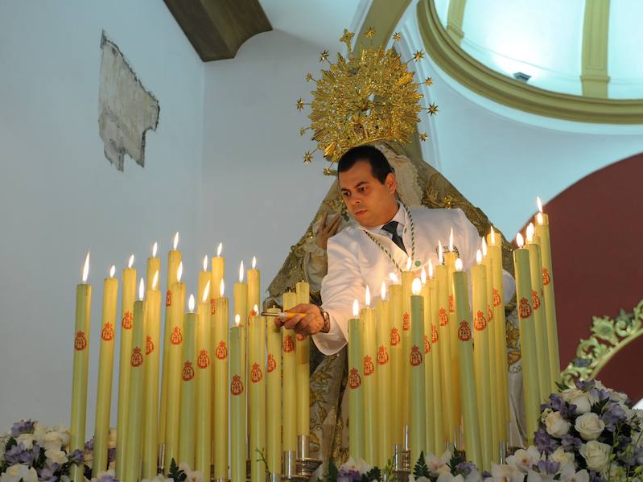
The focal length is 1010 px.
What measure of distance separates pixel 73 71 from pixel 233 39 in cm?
162

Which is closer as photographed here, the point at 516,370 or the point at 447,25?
the point at 516,370

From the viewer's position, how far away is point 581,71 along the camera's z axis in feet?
27.0

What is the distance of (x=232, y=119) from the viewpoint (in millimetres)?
5892

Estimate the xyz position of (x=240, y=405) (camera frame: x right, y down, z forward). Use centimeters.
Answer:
(-20, 40, 245)

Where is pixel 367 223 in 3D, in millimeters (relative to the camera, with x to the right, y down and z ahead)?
(157, -61, 3449)

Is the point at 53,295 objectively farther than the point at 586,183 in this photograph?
No

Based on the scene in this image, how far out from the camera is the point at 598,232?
26.0ft

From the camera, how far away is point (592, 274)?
787 centimetres

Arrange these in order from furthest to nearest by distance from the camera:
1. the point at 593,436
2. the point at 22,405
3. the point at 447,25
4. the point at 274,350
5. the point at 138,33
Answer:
the point at 447,25 → the point at 138,33 → the point at 22,405 → the point at 274,350 → the point at 593,436

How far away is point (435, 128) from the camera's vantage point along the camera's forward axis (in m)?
7.56

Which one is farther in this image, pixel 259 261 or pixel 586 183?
pixel 586 183

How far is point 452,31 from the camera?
25.5 ft

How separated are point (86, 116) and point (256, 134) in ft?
4.71

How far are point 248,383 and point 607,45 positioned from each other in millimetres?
6539

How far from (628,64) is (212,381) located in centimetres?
668

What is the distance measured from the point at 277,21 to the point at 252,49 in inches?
9.7

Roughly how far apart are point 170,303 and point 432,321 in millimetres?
675

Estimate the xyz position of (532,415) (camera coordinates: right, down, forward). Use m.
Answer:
(0.49, 0.40, 2.32)

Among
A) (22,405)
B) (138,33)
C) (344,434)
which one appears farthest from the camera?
(138,33)

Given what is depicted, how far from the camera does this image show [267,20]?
230 inches

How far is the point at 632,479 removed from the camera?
7.16 feet

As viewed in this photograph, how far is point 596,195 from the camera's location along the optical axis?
26.1 ft
